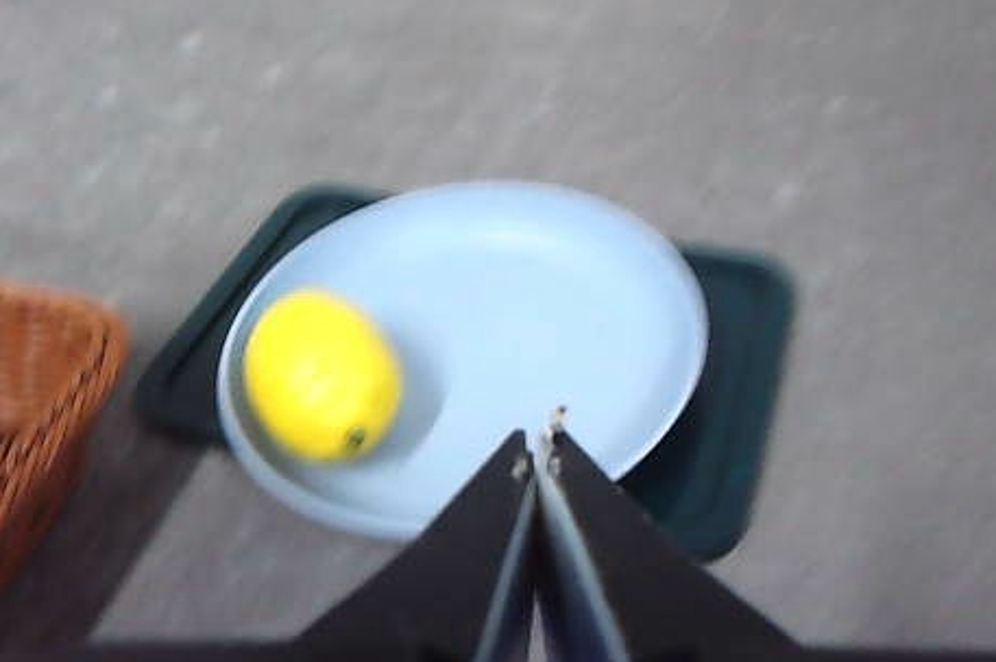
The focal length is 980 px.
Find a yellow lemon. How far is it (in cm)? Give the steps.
Location: (325, 384)
Edge pixels: (272, 304), (369, 449)
Size in pixels = sqrt((369 - 272)^2 + (449 - 304)^2) = 174 px
True size ≈ 6.9 cm
Distance = focal length * true size / size in pixels = 980 * 6.9 / 174 = 38.9 cm
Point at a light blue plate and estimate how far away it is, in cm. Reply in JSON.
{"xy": [524, 301], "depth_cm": 44.8}
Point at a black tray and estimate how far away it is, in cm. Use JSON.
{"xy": [698, 477], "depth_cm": 37.8}
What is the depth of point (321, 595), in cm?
35.9
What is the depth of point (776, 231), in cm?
49.0
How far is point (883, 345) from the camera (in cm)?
43.0
